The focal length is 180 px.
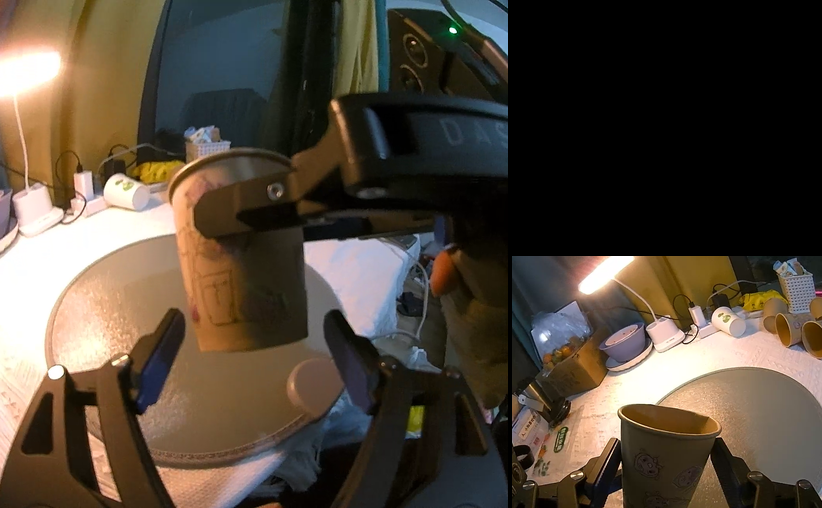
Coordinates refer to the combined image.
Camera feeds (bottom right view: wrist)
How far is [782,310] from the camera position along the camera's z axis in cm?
35.2

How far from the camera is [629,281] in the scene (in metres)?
0.485

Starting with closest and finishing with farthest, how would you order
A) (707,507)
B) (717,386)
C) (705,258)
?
(707,507), (717,386), (705,258)

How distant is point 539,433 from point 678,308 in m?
0.616

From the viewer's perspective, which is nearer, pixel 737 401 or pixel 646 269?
pixel 737 401

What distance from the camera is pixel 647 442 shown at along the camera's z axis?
8.6 centimetres

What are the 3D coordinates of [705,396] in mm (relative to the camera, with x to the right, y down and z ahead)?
(68, 25, 309)

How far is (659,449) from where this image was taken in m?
0.085

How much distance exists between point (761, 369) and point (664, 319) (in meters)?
0.358

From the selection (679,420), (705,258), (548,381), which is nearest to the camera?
(679,420)

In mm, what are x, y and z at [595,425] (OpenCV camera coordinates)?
(-178, 105, 400)

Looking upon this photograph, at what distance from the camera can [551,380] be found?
0.536 metres

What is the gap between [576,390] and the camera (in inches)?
22.28

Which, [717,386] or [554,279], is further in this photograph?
[554,279]

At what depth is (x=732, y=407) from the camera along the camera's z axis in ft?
0.855

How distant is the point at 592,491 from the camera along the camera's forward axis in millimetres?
65

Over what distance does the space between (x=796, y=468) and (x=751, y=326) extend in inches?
15.47

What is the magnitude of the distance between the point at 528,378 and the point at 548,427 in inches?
8.15

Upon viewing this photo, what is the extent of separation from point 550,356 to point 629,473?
0.573m

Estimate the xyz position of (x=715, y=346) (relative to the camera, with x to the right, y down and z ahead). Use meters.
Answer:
(0.125, -0.094, 0.442)

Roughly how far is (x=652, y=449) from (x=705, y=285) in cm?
54.7

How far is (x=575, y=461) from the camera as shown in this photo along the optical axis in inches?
13.01

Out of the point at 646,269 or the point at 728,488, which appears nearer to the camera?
the point at 728,488
